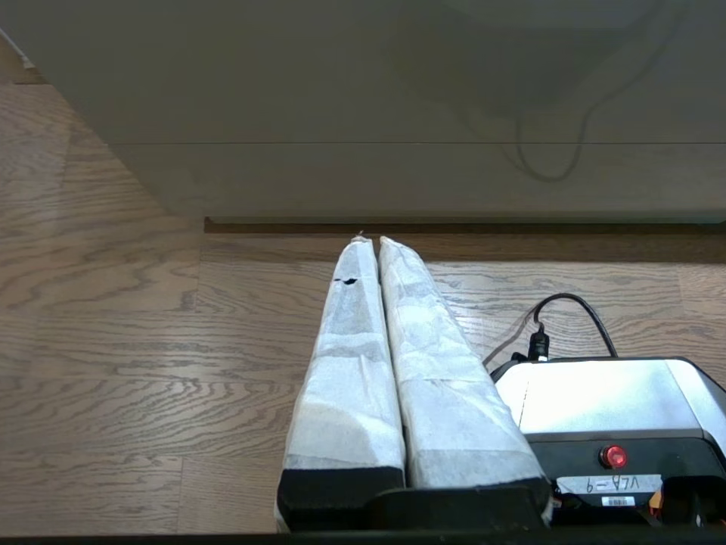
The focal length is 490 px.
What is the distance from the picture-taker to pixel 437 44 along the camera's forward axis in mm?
467

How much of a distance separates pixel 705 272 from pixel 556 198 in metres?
0.402

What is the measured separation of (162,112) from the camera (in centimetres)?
55.4

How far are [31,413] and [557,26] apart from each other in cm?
100.2

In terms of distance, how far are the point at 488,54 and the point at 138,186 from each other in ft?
2.511

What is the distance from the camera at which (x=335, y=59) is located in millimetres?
482

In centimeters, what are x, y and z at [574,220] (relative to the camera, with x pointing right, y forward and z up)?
(38.1, 91.8, 9.4)

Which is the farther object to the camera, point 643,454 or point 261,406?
point 261,406

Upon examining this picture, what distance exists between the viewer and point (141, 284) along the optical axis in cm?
92.6

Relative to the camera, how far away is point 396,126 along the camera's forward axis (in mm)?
598

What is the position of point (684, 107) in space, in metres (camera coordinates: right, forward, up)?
(0.366, 0.586, 0.189)

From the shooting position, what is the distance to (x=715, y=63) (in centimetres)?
52.3

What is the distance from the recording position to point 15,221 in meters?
0.949

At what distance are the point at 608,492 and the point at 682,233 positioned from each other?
59.8 centimetres

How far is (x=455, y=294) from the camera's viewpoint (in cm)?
94.8

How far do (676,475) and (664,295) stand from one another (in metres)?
0.426

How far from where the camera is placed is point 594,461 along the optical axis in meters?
0.643

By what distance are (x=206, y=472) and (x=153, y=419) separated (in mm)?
136

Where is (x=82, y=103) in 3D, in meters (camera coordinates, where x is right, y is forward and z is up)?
(-0.314, 0.527, 0.189)

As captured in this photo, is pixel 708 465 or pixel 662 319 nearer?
pixel 708 465

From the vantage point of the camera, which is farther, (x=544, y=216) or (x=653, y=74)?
(x=544, y=216)
